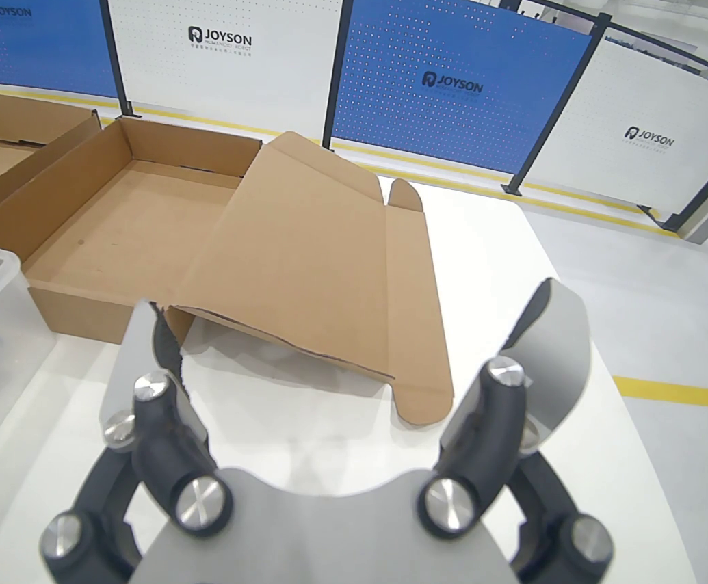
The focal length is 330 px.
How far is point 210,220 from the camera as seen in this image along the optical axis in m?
0.419

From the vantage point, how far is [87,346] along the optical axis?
27.8 cm

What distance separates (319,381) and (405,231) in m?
0.270

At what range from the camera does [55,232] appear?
351 mm

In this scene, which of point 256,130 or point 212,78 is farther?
point 256,130

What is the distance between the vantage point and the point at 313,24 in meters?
1.861

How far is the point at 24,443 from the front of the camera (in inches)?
8.55

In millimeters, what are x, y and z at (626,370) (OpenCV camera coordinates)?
(1204, 346, 1470)

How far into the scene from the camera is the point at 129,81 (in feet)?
6.791

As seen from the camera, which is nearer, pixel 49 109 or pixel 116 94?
pixel 49 109

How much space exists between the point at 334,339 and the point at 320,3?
228.0cm

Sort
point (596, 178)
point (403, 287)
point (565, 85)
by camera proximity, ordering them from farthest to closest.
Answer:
point (596, 178) > point (565, 85) > point (403, 287)

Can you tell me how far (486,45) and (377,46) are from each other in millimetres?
645

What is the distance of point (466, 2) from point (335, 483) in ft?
7.896

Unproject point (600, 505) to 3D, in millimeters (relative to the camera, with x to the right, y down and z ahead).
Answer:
(213, 185, 283)

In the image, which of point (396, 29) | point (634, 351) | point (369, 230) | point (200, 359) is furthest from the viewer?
point (396, 29)

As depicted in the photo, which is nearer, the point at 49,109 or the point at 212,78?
the point at 49,109

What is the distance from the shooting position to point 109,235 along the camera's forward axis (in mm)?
366

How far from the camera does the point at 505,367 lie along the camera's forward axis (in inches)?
3.29

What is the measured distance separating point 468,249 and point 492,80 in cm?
211.6

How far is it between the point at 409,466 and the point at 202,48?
2.589 m

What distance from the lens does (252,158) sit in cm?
47.6

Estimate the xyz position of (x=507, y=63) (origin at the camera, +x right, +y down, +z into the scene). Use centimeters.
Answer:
(93.8, -139.1, 195.8)
